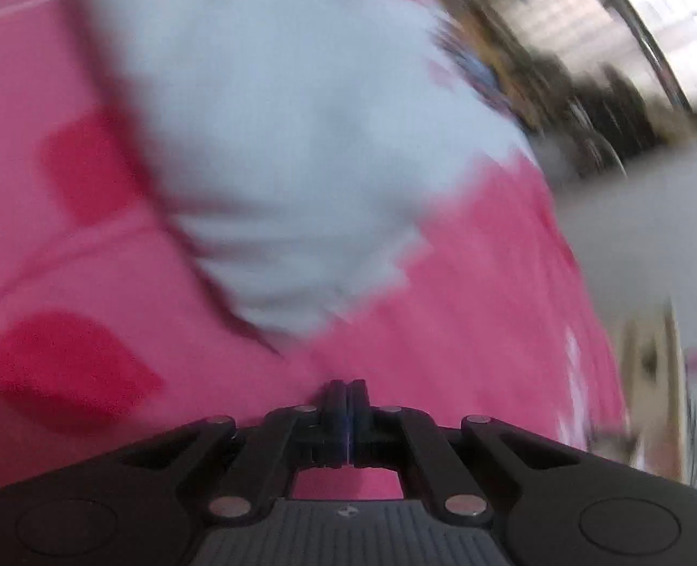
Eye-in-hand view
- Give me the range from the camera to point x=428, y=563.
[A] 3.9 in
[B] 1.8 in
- B
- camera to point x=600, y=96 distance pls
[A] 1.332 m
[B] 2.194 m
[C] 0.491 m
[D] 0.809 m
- A
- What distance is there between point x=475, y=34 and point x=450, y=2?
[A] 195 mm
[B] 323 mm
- B
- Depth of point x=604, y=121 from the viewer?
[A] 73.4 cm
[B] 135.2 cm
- B
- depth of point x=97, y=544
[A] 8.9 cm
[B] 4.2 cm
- B
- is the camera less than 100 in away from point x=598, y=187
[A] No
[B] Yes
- B
